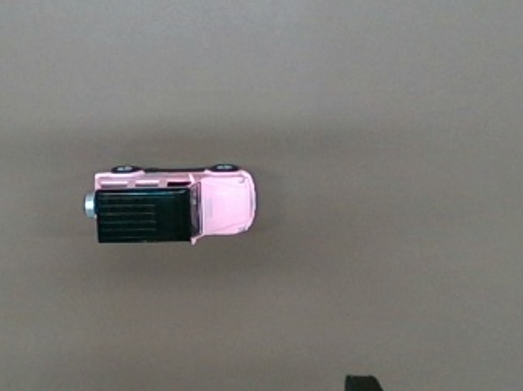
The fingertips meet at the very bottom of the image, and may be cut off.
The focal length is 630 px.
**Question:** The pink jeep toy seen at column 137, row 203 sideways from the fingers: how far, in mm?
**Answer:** Left: 37 mm.

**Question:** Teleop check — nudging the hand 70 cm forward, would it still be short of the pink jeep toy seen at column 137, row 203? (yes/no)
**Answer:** No.

